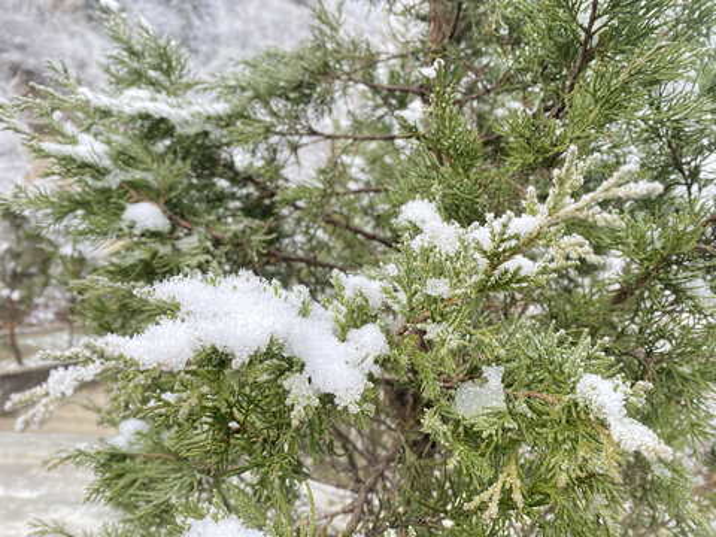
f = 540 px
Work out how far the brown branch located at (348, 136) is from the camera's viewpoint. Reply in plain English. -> 20.8 in or so.
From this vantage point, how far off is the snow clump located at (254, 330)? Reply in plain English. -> Maybe 10.4 in.
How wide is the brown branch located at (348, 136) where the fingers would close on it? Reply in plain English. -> Roughly 0.2 in.
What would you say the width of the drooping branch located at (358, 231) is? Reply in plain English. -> Looks like 0.3 in.
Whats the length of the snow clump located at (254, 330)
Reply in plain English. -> That's around 5.6 in.
